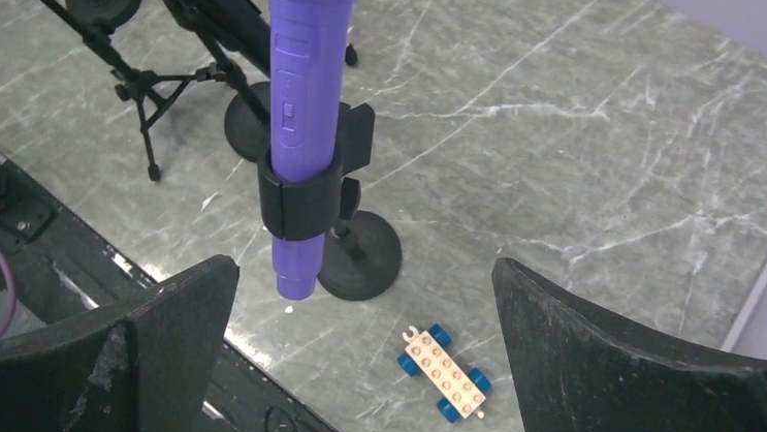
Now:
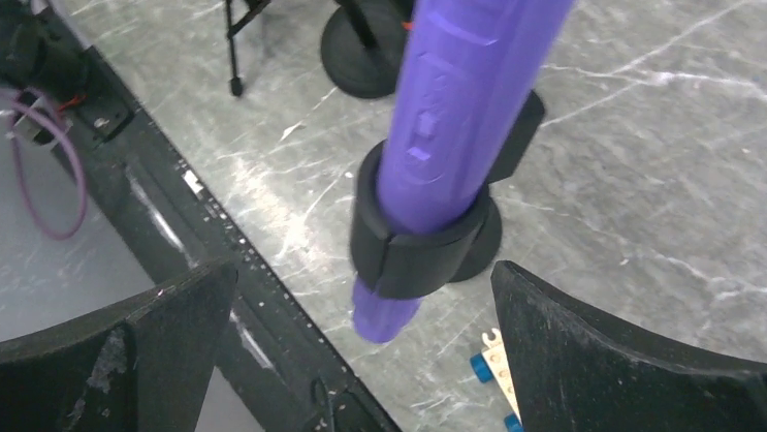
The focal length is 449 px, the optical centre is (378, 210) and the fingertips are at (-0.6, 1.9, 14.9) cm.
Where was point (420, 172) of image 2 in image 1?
[292, 139]
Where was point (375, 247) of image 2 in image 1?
[274, 196]
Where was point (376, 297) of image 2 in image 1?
[286, 248]
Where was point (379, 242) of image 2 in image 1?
[276, 188]
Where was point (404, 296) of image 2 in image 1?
[303, 235]
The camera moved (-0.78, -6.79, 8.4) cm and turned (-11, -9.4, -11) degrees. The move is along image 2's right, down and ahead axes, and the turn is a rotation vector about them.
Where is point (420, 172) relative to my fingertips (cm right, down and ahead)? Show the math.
In image 1: (292, 139)
Lens distortion: small
With the camera's turn undone = (292, 139) rotated by (11, 9.4, 11) degrees = (388, 40)
Shift in y = 40 - 172 = -132 px
Pixels from centre = 40 - 210 = -170 px
Depth = (focal length * move down - pixels from centre * move ahead) / shift = (449 * (-6.79) - (-170) * 8.4) / (-132) = (-3048.71 - (-1428)) / (-132) = -1620.71 / (-132) = 12.3 cm
Right of the camera = (x - centre x) * depth / focal length = (420 - 378) * 12.3 / 449 = 1.2 cm
Down from the camera = (y - centre y) * depth / focal length = (172 - 210) * 12.3 / 449 = -1.0 cm
From the fingertips = (right, down, depth) - fingertips = (1.2, -1.0, 12.3) - (-0.6, 1.9, 14.9) = (1.8, -2.9, -2.6) cm
Between the fingers? no
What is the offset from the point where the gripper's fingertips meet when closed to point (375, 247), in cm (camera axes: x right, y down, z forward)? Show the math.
In image 1: (274, 196)
Lens distortion: small
With the camera's turn undone = (274, 196) rotated by (11, 9.4, 11) degrees = (360, 97)
Shift in y = 97 - 247 = -150 px
Pixels from centre = 97 - 210 = -113 px
Depth = (focal length * move down - pixels from centre * move ahead) / shift = (449 * (-6.79) - (-113) * 8.4) / (-150) = (-3048.71 - (-949.2)) / (-150) = -2099.51 / (-150) = 14.0 cm
Right of the camera = (x - centre x) * depth / focal length = (375 - 378) * 14.0 / 449 = -0.1 cm
Down from the camera = (y - centre y) * depth / focal length = (247 - 210) * 14.0 / 449 = 1.2 cm
From the fingertips = (right, down, depth) - fingertips = (-0.1, 1.2, 14.0) - (-0.6, 1.9, 14.9) = (0.5, -0.7, -0.9) cm
Between the fingers? maybe
